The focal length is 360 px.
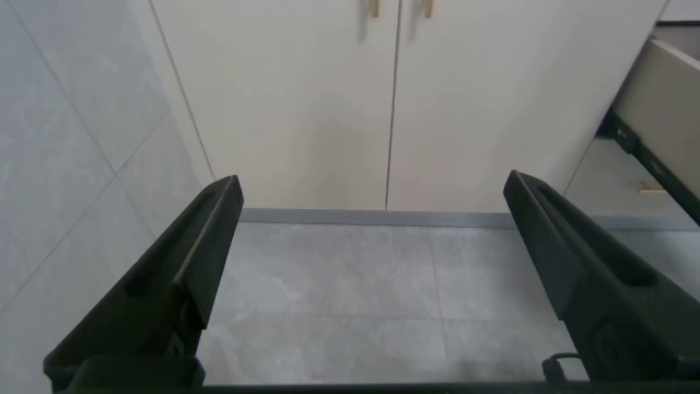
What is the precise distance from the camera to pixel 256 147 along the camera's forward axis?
2.568 feet

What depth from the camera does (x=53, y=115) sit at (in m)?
0.43

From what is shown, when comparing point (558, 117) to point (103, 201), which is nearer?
point (103, 201)

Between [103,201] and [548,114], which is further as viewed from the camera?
[548,114]

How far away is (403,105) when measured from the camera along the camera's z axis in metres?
0.71

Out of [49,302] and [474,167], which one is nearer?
[49,302]

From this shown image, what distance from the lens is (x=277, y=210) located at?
1.02m

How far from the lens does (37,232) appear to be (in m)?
0.41

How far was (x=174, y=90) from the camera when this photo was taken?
683 millimetres

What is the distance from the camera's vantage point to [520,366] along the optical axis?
0.76 metres

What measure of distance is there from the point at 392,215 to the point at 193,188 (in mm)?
528

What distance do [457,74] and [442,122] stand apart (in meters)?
0.10

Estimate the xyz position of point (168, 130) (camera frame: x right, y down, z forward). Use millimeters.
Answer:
(-362, -144, 703)

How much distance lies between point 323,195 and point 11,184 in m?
0.59

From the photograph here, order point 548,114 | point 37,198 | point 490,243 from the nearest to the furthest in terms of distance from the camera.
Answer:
point 37,198 → point 548,114 → point 490,243

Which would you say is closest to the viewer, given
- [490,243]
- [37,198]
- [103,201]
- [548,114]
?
[37,198]

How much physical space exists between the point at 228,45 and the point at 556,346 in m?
0.92

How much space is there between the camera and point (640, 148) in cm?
62.7

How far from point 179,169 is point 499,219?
837 millimetres

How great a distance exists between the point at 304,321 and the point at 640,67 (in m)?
0.84

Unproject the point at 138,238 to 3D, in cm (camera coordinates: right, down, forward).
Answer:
(-36.5, 6.0, 60.7)

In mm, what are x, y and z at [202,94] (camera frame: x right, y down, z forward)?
(-289, -213, 692)

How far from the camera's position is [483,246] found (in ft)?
3.23
